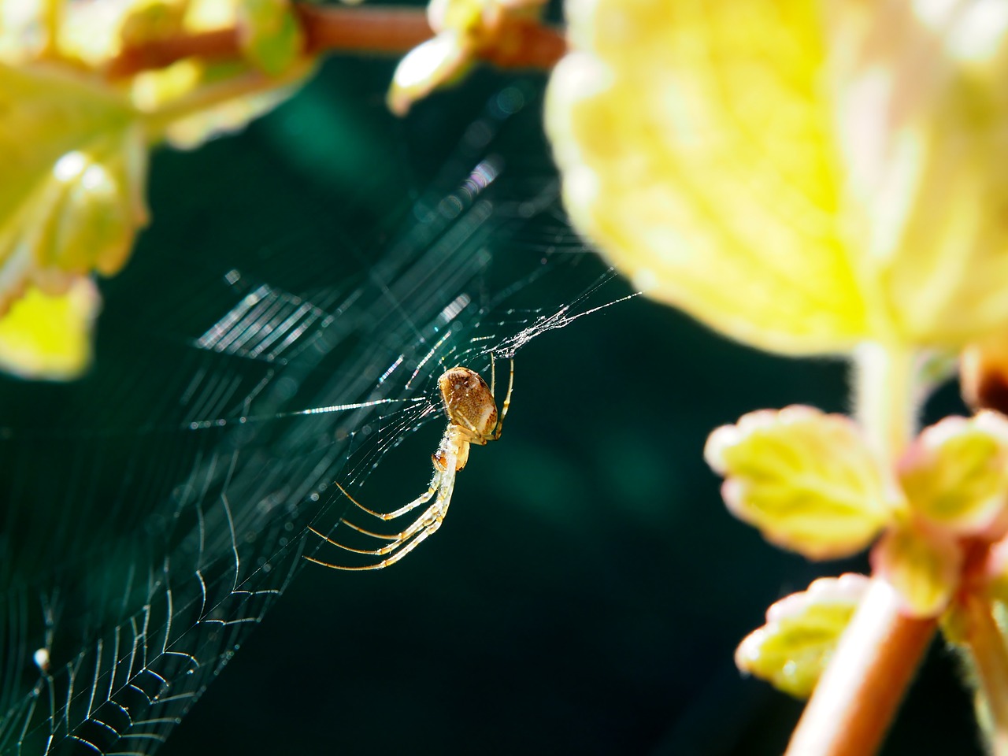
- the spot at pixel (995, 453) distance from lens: 3.5 in
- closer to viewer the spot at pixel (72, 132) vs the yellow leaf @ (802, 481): The yellow leaf @ (802, 481)
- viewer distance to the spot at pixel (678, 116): 3.5 in
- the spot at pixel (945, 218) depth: 3.4 in
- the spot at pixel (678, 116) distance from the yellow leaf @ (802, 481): 1.0 in
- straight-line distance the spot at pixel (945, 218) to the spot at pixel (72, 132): 3.0 in
